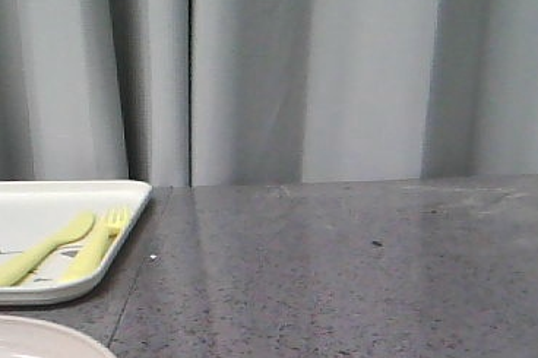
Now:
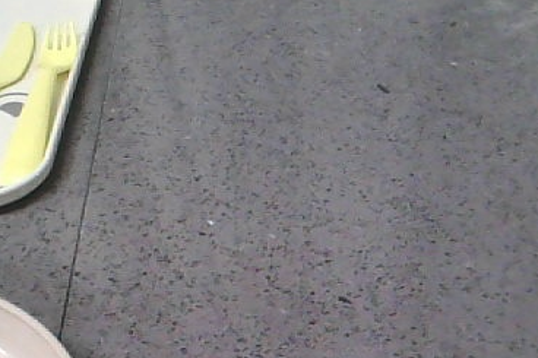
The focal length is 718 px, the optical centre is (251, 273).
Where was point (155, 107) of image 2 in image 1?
[188, 254]
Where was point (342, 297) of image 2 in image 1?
[342, 351]
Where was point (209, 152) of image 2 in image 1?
[231, 276]
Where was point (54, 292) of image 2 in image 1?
hidden
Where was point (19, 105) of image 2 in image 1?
[77, 252]
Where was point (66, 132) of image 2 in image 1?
[114, 267]
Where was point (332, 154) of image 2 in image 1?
[334, 276]
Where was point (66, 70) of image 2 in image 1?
[118, 231]
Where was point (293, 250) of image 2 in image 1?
[300, 326]
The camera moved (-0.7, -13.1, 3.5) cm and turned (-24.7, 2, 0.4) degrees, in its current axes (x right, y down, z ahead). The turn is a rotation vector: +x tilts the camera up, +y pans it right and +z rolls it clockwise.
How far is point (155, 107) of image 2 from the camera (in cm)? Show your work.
In image 1: (188, 254)
Lens distortion: small
Without the rotation = (188, 254) rotated by (24.7, -2, -0.4) degrees = (152, -81)
Disparity in y = -81 - 107 = -188 px
Pixels from centre = -81 - 273 = -354 px
Depth = (focal length · move down - pixels from centre · move ahead) / disparity = (718 · (-13.1) - (-354) · 3.5) / (-188) = (-9405.8 - (-1239)) / (-188) = -8166.8 / (-188) = 43.4 cm
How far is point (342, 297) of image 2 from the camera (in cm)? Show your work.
In image 1: (342, 351)
Lens distortion: small
Without the rotation = (342, 351) rotated by (24.7, -2, -0.4) degrees = (319, 32)
Disparity in y = 32 - 297 = -265 px
Pixels from centre = 32 - 273 = -241 px
Depth = (focal length · move down - pixels from centre · move ahead) / disparity = (718 · (-13.1) - (-241) · 3.5) / (-265) = (-9405.8 - (-843.5)) / (-265) = -8562.3 / (-265) = 32.3 cm
